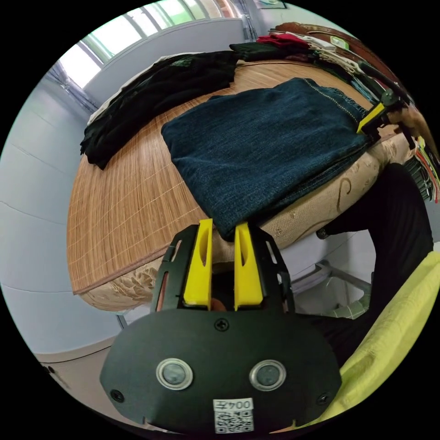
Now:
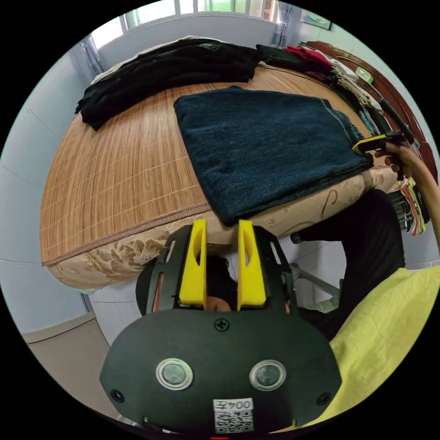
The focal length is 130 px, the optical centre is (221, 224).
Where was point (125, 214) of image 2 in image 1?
[137, 246]
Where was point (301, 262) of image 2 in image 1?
[331, 258]
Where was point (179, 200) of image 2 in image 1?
[180, 226]
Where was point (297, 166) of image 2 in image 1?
[294, 164]
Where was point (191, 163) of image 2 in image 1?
[186, 188]
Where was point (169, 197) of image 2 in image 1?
[171, 226]
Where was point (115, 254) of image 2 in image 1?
[135, 281]
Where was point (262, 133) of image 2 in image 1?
[250, 138]
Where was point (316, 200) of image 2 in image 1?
[326, 196]
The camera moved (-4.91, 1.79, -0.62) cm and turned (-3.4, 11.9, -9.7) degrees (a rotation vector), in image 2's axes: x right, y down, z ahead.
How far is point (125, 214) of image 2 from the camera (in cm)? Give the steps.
Match in image 1: (137, 246)
Lens distortion: too large to triangulate
Depth by eye ≈ 22.1 cm
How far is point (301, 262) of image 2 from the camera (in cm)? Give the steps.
Match in image 1: (331, 258)
Lens distortion: too large to triangulate
Depth by eye ≈ 85.1 cm
